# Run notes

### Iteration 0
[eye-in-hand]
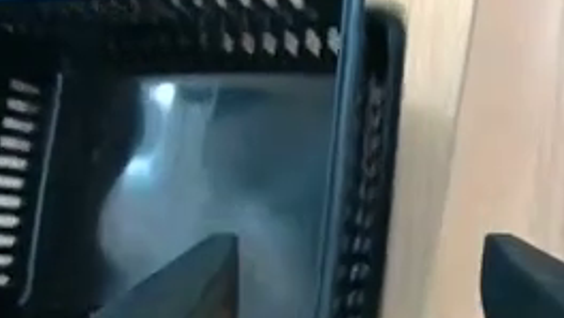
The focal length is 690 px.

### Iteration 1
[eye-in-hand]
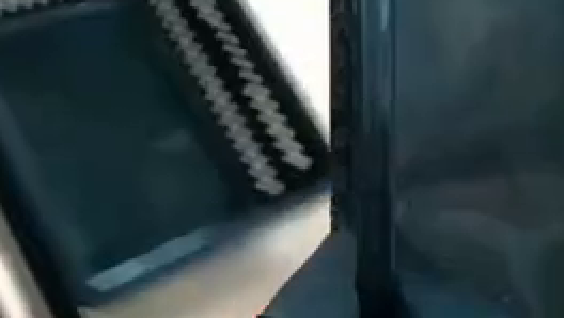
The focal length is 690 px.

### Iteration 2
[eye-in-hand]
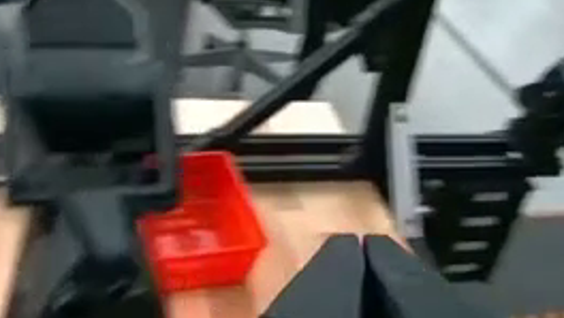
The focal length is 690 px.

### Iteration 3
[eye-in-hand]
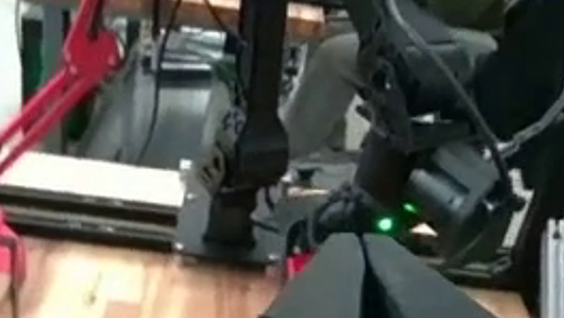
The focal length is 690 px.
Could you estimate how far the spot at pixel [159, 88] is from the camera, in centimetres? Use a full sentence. The spot at pixel [159, 88] appears at a camera distance of 282.4 cm.
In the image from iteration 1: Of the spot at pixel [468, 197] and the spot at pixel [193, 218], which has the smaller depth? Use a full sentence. Checking the spot at pixel [468, 197] against the spot at pixel [193, 218], the one with less depth is the spot at pixel [468, 197].
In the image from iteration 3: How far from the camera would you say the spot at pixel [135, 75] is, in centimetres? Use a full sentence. From the look of it, the spot at pixel [135, 75] is 282.4 cm from the camera.
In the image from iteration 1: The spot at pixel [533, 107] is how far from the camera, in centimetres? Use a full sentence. The camera depth at the spot at pixel [533, 107] is 21.6 cm.
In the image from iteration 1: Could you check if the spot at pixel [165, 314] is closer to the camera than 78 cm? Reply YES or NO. YES.
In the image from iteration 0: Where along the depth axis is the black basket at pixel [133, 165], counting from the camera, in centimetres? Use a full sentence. The black basket at pixel [133, 165] lies at roughly 27.4 cm from the camera.
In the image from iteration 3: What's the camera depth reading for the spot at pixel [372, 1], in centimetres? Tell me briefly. The spot at pixel [372, 1] sits 61.0 cm from the camera.
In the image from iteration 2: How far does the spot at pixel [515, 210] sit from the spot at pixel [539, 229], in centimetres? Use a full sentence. The actual distance between the spot at pixel [539, 229] and the spot at pixel [515, 210] is close to 147.1 cm.
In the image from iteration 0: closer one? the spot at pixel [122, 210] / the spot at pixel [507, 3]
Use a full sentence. Of the spot at pixel [507, 3] and the spot at pixel [122, 210], the one nearer the lens is the spot at pixel [122, 210].
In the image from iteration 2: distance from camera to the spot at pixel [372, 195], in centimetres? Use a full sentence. Seen from the camera, the spot at pixel [372, 195] lies at a depth of 83.8 cm.
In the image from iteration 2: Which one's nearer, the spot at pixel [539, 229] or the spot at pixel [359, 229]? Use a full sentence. Comparing how far the spot at pixel [539, 229] and the spot at pixel [359, 229] are from the camera, the nearer is the spot at pixel [359, 229].
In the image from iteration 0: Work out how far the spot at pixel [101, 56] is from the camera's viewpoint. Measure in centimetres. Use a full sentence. The z-distance from the camera to the spot at pixel [101, 56] is 27.8 cm.
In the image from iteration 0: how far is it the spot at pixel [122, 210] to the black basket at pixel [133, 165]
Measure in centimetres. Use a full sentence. The distance from the spot at pixel [122, 210] to the black basket at pixel [133, 165] is 1.8 cm.
